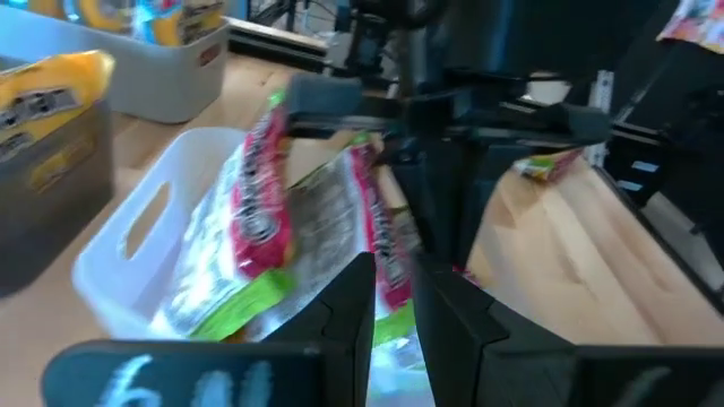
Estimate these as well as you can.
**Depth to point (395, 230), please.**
17.6 cm.

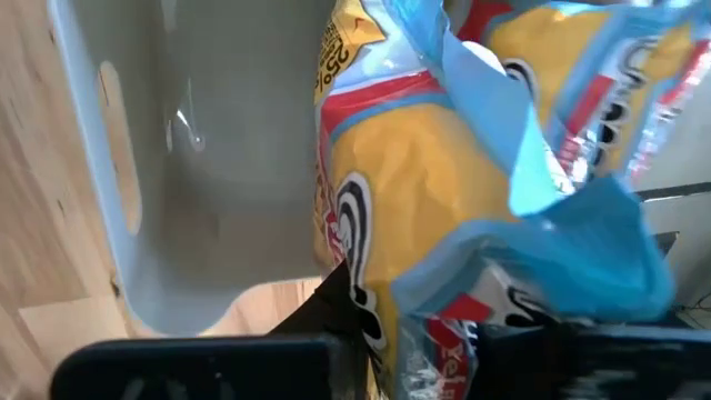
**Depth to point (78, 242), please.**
18.6 cm.

